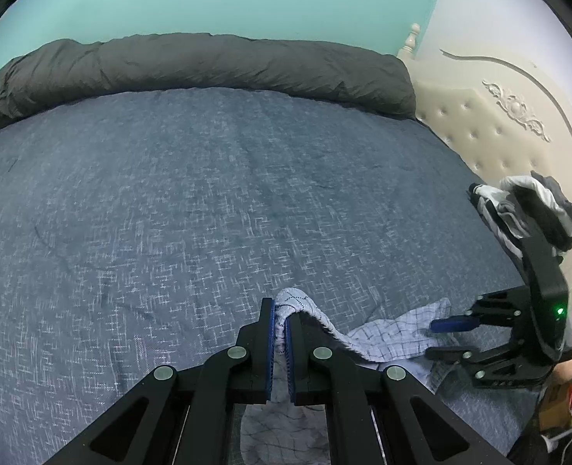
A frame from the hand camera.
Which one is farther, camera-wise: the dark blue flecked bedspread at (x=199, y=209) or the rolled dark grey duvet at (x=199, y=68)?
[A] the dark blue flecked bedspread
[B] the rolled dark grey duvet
B
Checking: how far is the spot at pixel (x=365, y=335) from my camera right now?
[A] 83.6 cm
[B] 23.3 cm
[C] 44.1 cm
B
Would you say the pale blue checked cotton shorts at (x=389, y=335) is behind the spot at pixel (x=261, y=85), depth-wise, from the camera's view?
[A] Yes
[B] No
B
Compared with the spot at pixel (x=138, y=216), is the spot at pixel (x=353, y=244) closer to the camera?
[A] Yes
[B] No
B
